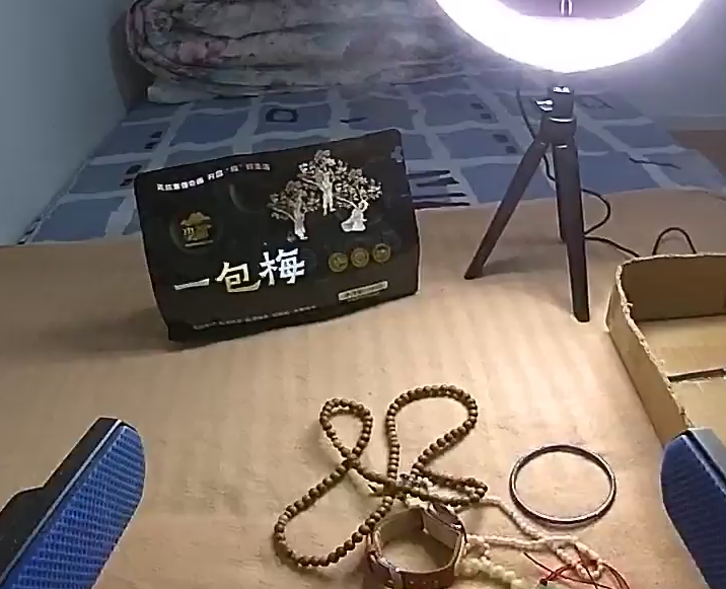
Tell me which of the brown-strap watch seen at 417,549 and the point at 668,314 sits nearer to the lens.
The brown-strap watch seen at 417,549.
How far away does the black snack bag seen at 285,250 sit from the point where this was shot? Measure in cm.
53 cm.
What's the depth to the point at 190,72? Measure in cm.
116 cm.
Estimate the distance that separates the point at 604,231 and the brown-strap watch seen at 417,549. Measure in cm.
44 cm.
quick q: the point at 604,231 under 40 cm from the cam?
No.
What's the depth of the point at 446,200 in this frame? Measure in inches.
31 in.
